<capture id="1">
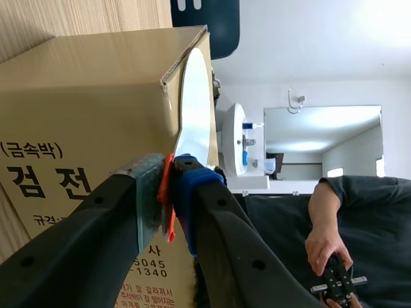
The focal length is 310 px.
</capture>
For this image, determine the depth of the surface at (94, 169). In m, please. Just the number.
0.15
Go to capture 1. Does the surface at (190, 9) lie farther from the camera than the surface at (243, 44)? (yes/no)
No
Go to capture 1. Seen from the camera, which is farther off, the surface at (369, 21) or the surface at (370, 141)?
surface at (370, 141)
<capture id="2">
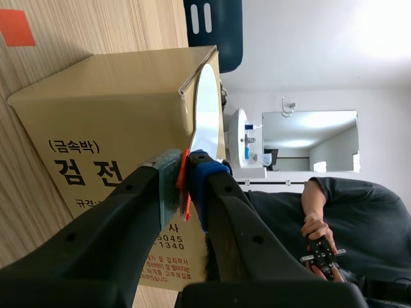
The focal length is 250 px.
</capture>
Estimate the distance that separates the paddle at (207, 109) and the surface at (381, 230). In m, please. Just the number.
0.92
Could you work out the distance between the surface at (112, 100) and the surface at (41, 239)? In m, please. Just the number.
0.12
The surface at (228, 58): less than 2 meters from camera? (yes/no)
Yes
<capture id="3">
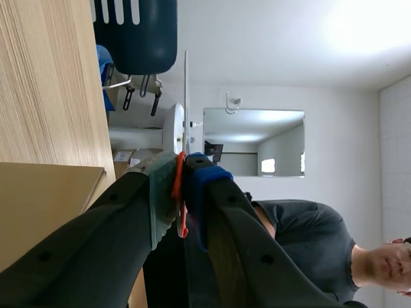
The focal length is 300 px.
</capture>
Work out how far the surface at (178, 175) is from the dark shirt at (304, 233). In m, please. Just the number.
0.87
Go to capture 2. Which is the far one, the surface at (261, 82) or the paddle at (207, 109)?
surface at (261, 82)
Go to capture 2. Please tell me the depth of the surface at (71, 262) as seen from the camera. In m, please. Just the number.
0.06
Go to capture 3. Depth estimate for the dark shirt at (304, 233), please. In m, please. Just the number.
0.89
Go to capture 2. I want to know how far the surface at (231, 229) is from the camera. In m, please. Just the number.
0.07
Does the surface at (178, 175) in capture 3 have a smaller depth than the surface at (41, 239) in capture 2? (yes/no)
Yes
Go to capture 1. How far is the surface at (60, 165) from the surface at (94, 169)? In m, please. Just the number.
0.02
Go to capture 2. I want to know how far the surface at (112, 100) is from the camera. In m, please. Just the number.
0.13
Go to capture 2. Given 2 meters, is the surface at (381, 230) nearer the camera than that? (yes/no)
Yes
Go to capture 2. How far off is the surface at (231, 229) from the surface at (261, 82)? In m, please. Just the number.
2.36
